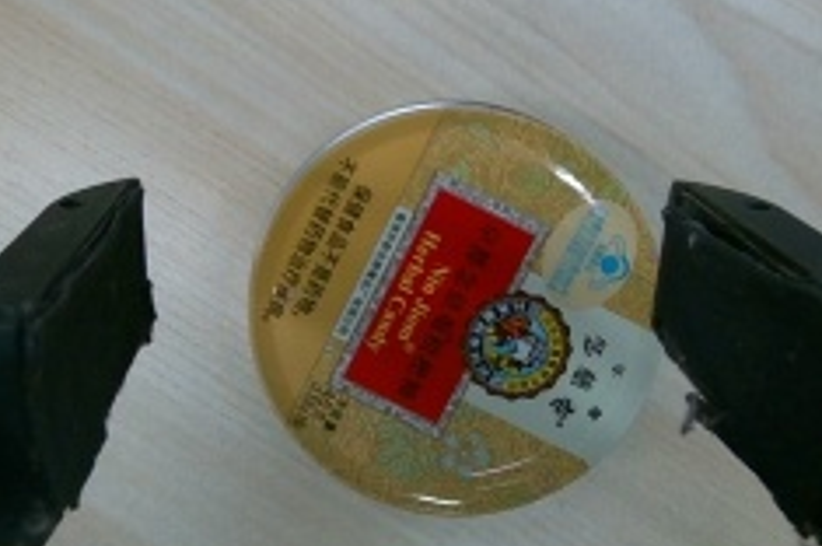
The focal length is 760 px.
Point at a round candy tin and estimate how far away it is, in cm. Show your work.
Pixel: (456, 348)
Edges: (456, 106), (456, 512)
Apparent size = 512 - 106 = 406 px
Physical size ≈ 6.9 cm
Distance = focal length · physical size / apparent size = 760 · 6.9 / 406 = 12.9 cm
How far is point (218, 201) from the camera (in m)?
0.151
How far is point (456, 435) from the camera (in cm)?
12.9
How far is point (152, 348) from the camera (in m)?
0.153
